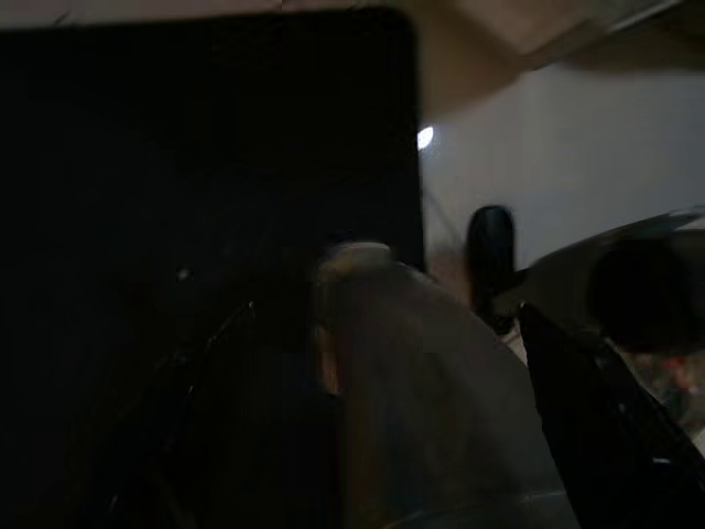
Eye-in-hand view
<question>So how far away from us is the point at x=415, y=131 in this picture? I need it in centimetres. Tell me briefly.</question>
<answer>62.5 centimetres from the camera.</answer>
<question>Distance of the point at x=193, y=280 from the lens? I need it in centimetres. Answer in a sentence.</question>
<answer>Its depth is about 61.9 centimetres.</answer>
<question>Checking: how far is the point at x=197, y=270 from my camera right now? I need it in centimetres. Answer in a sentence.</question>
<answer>That's 61.9 centimetres.</answer>
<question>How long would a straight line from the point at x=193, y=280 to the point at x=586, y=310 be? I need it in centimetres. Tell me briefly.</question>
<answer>Roughly 48.9 centimetres in a straight line.</answer>
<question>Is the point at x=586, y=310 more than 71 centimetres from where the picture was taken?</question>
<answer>No</answer>
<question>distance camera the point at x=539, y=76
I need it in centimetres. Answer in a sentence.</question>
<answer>That's 62.1 centimetres.</answer>
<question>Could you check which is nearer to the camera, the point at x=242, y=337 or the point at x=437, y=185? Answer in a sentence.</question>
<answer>I'd say the point at x=242, y=337.</answer>
